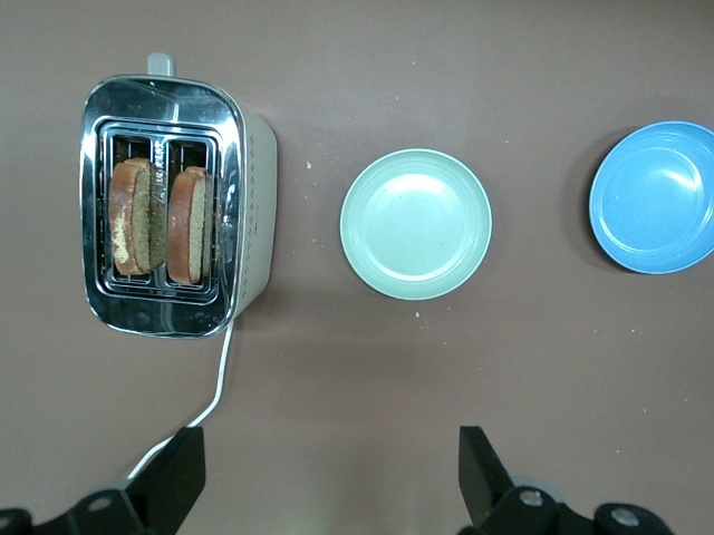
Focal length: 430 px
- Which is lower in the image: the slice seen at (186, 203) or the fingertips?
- In the image, the fingertips appear lower than the slice seen at (186, 203).
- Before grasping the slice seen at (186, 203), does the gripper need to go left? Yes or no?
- yes
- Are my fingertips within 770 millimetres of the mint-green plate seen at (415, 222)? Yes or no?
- yes
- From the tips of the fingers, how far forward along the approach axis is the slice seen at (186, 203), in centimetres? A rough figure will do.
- Looks like 21 centimetres.
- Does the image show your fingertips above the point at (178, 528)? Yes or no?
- Yes.
